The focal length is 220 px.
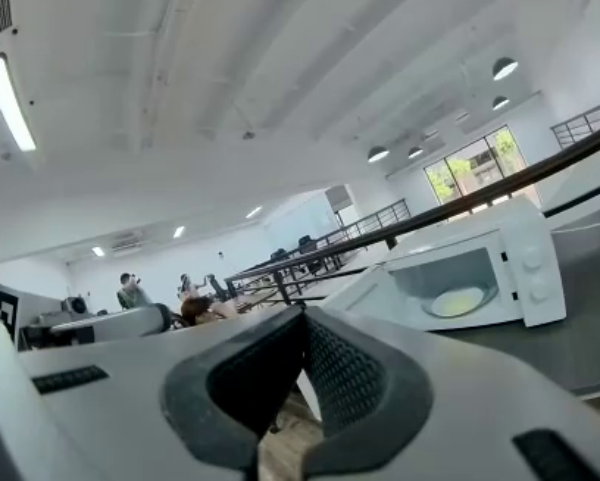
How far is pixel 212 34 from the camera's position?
6.228 feet

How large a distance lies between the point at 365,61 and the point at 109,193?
16.709 ft

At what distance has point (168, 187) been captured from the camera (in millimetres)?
3457

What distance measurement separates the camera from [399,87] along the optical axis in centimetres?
414.7

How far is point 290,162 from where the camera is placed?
4.79m

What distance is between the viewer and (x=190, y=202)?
3649 mm

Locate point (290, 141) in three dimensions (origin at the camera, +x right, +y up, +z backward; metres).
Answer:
(-0.236, 2.293, -4.862)

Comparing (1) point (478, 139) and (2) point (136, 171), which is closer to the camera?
(2) point (136, 171)

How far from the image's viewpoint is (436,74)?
12.499 feet

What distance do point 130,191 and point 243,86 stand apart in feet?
8.27

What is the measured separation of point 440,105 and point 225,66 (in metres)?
6.10

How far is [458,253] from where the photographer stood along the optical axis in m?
0.49

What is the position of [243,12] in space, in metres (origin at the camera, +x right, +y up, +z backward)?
(-0.700, 2.596, -1.731)

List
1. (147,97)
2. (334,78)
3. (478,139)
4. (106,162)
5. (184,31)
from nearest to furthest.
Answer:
(184,31) < (147,97) < (106,162) < (334,78) < (478,139)

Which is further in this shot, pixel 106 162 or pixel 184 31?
pixel 106 162

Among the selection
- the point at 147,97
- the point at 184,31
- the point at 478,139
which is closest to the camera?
the point at 184,31

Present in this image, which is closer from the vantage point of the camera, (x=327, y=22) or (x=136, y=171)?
(x=327, y=22)

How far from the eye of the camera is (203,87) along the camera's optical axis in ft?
8.96

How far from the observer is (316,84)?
3.42m

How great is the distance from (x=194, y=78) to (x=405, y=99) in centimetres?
492.6

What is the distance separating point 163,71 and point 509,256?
10.508 ft

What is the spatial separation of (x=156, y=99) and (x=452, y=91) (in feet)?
22.82

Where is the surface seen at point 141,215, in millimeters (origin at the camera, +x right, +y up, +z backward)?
(-2594, 326, -3231)
